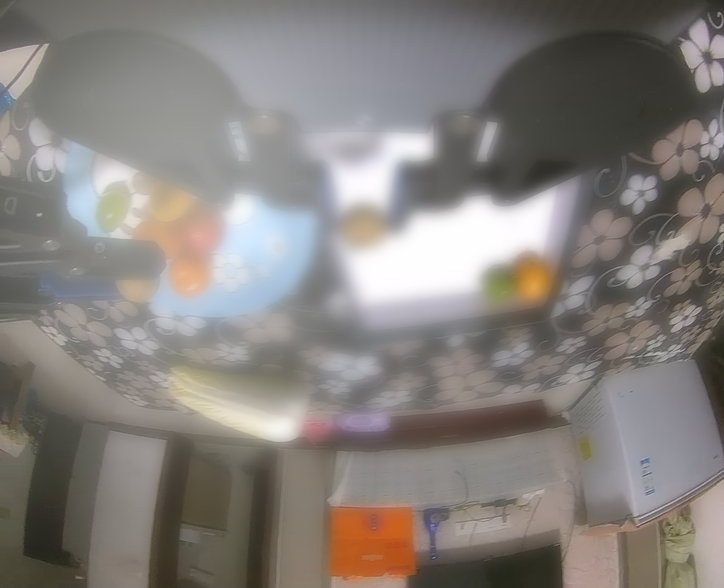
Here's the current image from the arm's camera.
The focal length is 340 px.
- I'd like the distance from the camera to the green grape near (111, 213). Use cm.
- I'd estimate 20 cm.
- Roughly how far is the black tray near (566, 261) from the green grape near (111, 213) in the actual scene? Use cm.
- My estimate is 35 cm.
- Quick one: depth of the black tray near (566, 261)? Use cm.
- I'd say 23 cm.
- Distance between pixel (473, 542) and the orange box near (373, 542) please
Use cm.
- Close to 69 cm.
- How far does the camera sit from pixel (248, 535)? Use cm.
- Roughly 268 cm from the viewpoint.
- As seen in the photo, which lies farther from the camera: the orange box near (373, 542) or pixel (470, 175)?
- My answer is the orange box near (373, 542).
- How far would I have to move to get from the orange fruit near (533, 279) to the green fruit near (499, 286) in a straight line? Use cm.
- 3 cm or so.
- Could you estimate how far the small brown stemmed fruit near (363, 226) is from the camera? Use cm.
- Estimated at 15 cm.
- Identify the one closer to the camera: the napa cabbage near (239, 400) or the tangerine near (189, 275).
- The tangerine is closer to the camera.
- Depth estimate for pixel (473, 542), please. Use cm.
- Roughly 157 cm.
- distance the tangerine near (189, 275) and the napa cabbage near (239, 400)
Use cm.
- It comes to 22 cm.
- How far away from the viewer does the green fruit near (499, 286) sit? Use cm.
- It's 27 cm away.
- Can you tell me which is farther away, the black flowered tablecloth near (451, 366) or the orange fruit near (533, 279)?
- the black flowered tablecloth
